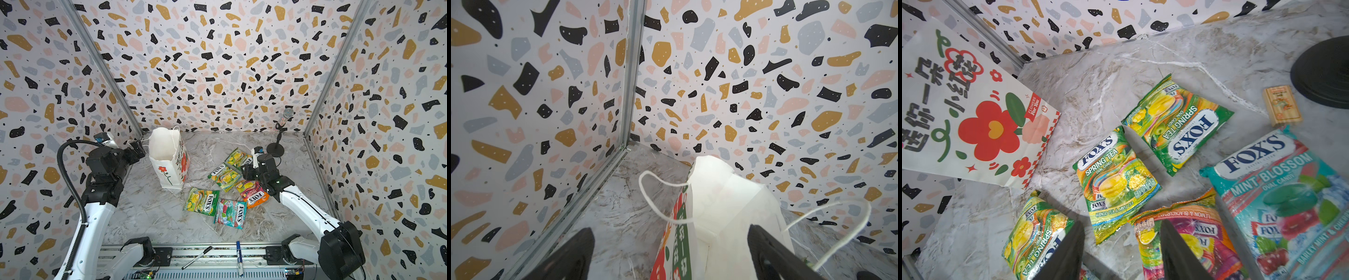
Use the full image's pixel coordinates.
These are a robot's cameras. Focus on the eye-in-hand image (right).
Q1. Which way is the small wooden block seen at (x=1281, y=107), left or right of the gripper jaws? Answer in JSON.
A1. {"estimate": "right"}

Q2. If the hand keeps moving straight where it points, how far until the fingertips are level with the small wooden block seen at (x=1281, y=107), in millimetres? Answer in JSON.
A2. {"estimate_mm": 162}

